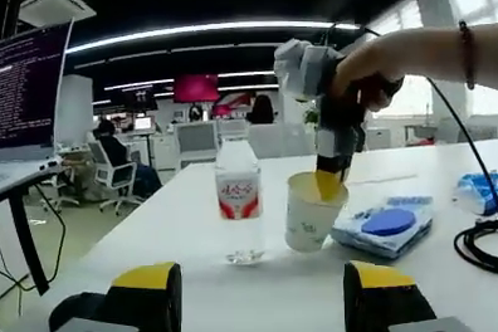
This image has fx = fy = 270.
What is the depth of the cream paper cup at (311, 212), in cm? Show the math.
Real span ~ 6.0 cm
Edges: (286, 211), (338, 214)
Span in the image = sqrt((338 - 286)**2 + (214 - 211)**2) = 52 px
Distance from the camera = focal length * real span / span in the image = 270 * 6.0 / 52 = 31.2 cm
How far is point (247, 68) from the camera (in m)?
4.999
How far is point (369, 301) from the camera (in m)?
0.075
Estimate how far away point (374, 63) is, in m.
0.253
